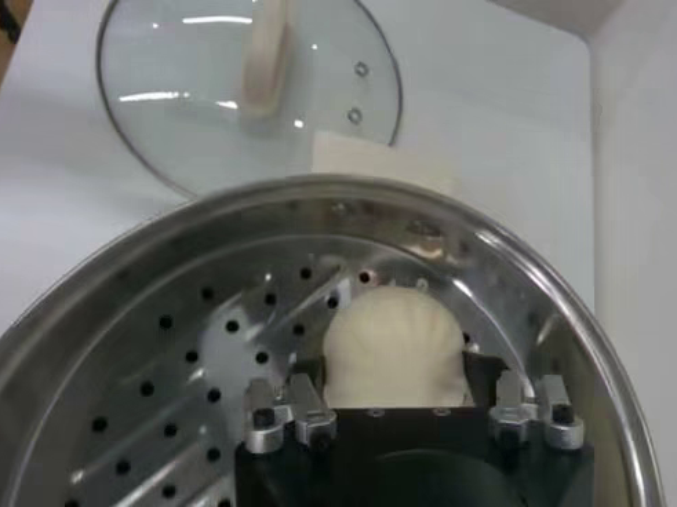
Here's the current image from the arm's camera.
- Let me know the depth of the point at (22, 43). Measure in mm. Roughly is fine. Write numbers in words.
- Four hundred sixteen millimetres.
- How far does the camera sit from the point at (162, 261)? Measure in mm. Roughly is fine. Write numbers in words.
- Two hundred thirty millimetres.
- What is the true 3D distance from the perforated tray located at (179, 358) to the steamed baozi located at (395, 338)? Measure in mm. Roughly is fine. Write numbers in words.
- One hundred eleven millimetres.
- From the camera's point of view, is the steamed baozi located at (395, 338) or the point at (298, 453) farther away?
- The steamed baozi located at (395, 338).
